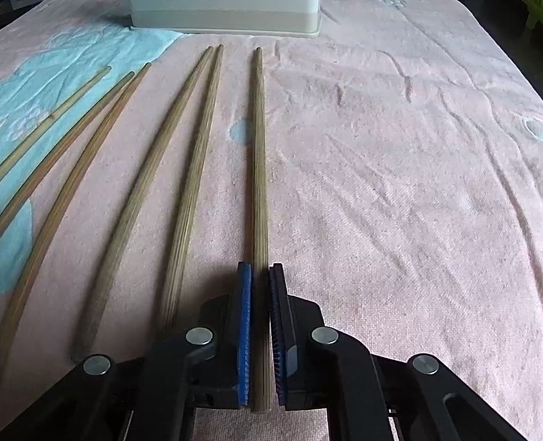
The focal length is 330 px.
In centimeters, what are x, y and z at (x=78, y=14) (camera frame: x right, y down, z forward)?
(-26.9, -28.4, 33.4)

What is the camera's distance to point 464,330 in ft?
0.38

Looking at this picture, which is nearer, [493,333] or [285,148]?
[493,333]

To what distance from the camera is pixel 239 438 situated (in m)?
0.10

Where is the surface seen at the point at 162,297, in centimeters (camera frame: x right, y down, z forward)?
(-4.3, 3.1, 12.4)

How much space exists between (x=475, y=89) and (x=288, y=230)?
0.21 meters

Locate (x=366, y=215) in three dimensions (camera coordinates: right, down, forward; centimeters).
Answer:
(4.4, -0.2, 15.0)

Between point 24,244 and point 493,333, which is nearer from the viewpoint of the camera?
point 493,333

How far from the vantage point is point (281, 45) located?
242 mm

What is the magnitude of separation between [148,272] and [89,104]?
149 millimetres

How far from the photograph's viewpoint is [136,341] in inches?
4.53

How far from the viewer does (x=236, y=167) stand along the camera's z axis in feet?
0.55

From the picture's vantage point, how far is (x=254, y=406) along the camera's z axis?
102 millimetres

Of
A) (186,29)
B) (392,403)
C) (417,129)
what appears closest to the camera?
(392,403)

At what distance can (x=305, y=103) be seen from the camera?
0.647 ft

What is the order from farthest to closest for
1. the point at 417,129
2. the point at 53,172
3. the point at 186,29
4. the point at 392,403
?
the point at 186,29, the point at 417,129, the point at 53,172, the point at 392,403

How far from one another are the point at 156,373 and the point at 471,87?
285mm

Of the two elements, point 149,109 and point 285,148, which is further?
point 149,109

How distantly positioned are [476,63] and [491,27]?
0.881 feet

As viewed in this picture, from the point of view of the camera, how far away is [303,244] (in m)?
0.14

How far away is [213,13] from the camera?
0.25 meters

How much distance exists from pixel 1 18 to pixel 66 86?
0.76 meters

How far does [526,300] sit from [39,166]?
0.28 m
